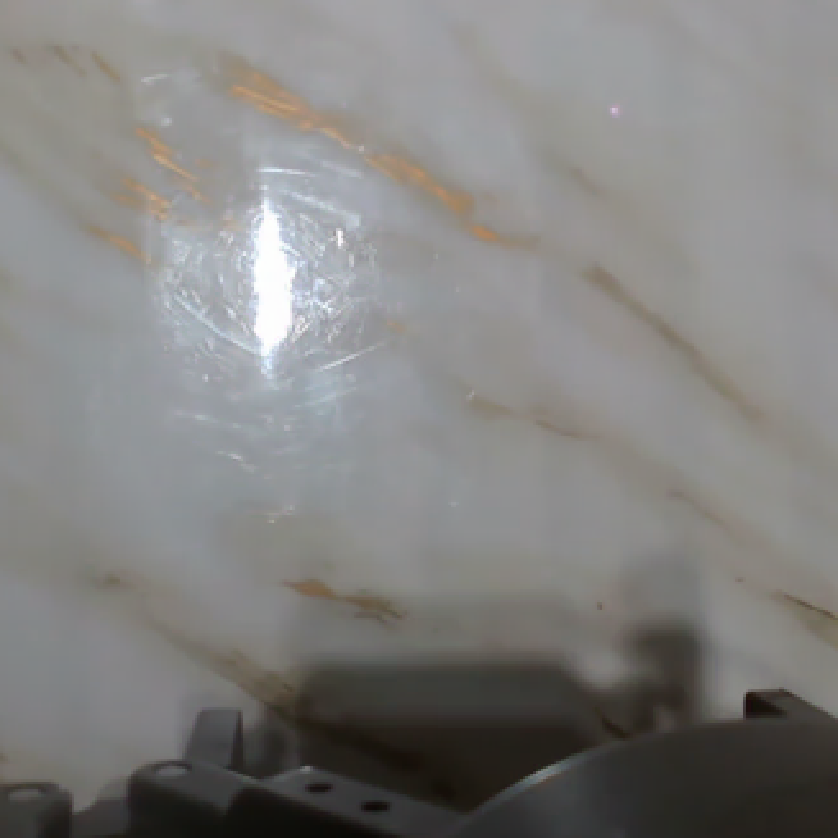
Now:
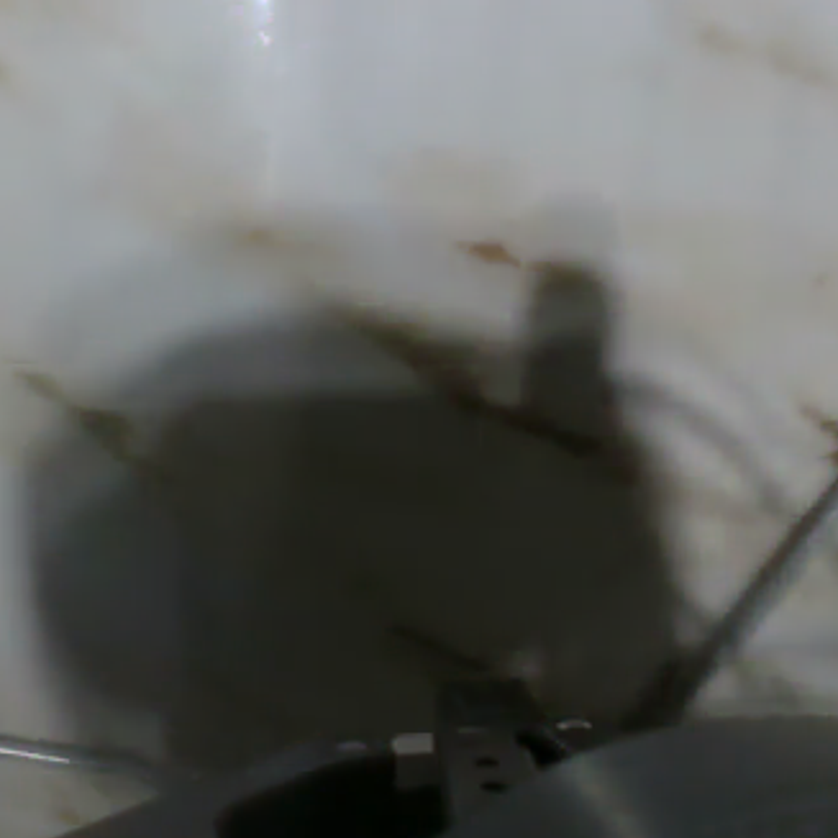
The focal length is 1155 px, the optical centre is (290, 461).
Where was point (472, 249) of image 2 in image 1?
[295, 586]
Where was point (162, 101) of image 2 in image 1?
[29, 478]
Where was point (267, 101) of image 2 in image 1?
[115, 475]
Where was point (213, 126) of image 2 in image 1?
[71, 496]
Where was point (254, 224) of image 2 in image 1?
[107, 574]
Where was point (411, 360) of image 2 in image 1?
[247, 687]
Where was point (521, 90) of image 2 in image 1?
[324, 460]
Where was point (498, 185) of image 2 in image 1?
[312, 536]
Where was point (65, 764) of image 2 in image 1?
out of view
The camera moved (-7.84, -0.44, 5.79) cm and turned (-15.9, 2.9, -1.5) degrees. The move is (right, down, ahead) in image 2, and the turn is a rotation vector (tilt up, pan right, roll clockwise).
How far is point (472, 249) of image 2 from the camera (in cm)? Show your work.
Match in image 1: (295, 586)
Lens distortion: small
With the camera's turn undone = (295, 586) rotated by (15.9, -2.9, 1.5) degrees = (237, 262)
Parallax in x = 237 - 472 = -235 px
Pixels from centre = 237 - 290 = -53 px
Depth = (focal length × move right - pixels from centre × move ahead) / parallax = (1155 × (-7.84) - (-53) × 5.79) / (-235) = (-9055.2 - (-306.87)) / (-235) = -8748.33 / (-235) = 37.2 cm
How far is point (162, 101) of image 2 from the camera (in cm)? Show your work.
Match in image 1: (29, 478)
Lens distortion: small
With the camera's turn undone = (29, 478) rotated by (15.9, -2.9, 1.5) degrees = (-40, 140)
Parallax in x = -40 - 162 = -202 px
Pixels from centre = -40 - 290 = -330 px
Depth = (focal length × move right - pixels from centre × move ahead) / parallax = (1155 × (-7.84) - (-330) × 5.79) / (-202) = (-9055.2 - (-1910.7)) / (-202) = -7144.5 / (-202) = 35.4 cm
